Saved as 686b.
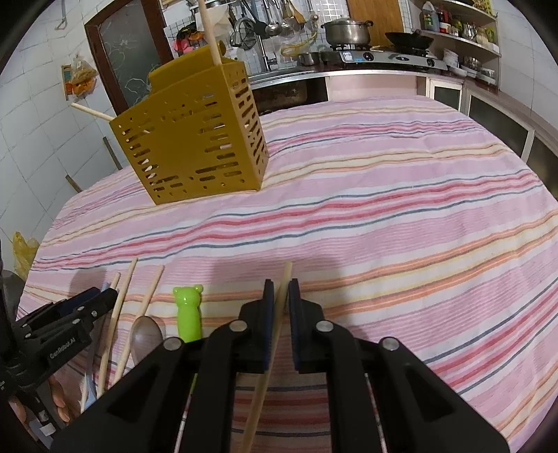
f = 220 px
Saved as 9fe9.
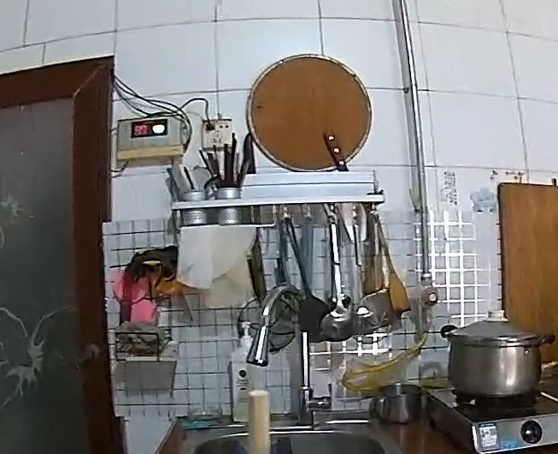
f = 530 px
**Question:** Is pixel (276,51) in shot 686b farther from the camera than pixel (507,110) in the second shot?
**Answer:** no

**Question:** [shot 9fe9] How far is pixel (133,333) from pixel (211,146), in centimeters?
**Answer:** 58.4 cm

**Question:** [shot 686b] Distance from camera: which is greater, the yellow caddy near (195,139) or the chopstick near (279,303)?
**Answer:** the yellow caddy

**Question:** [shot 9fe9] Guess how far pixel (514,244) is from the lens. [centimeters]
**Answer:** 155.9 cm

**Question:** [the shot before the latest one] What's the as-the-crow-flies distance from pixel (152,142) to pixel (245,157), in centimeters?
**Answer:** 10.5 cm

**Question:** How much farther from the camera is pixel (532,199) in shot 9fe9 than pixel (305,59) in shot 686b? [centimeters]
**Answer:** 55.0 cm

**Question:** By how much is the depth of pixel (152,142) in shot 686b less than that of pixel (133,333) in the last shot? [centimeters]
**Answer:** 118.8 cm

